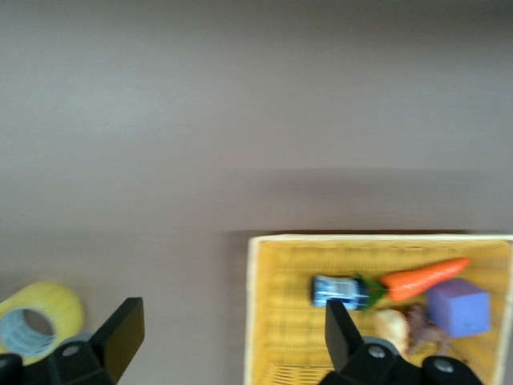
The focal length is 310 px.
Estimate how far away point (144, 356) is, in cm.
50.7
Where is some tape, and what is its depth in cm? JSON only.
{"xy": [62, 305], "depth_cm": 46.0}
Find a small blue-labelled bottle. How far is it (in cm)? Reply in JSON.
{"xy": [337, 290], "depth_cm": 45.0}
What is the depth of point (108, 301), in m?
0.489
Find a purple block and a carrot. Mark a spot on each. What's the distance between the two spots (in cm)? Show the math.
Purple block: pixel (458, 309), depth ~ 44.0 cm
Carrot: pixel (425, 278), depth ~ 46.3 cm
Offset in the image plane ~ 5.2 cm
Depth offset = 46.3 - 44.0 = 2.3 cm
Distance = sqrt(offset in the image plane**2 + depth offset**2) = sqrt(5.2**2 + 2.3**2) = 5.7 cm
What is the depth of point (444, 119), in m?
0.456
